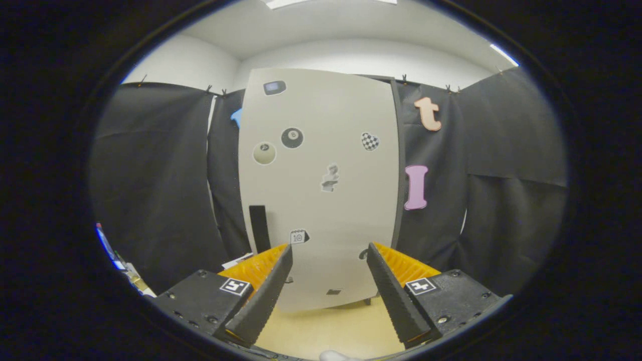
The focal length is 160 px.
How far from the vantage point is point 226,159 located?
3.001 ft

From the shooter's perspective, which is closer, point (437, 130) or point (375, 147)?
point (375, 147)

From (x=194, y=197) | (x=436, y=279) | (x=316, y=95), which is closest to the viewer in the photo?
(x=436, y=279)

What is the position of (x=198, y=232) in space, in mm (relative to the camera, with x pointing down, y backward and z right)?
(371, -747, -824)

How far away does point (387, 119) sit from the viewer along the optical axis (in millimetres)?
346

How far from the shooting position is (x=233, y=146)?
909 millimetres

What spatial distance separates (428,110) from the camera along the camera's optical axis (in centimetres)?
77.7

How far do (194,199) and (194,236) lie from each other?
27.7cm

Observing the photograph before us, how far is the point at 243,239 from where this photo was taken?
953 mm

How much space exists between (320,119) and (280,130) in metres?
0.085

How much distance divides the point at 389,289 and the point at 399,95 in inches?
44.06

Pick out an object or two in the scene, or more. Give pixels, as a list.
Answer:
- tall beige shoe cabinet door (321, 190)
- black rectangular handle strip (259, 228)

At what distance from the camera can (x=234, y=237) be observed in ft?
3.146

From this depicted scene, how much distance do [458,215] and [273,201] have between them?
1138 millimetres

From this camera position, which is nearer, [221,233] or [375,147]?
[375,147]

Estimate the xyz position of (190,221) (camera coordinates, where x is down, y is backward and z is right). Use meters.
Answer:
(0.277, -0.703, -0.836)

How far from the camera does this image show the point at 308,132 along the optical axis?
30.4 centimetres

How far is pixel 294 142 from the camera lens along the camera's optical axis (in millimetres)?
299
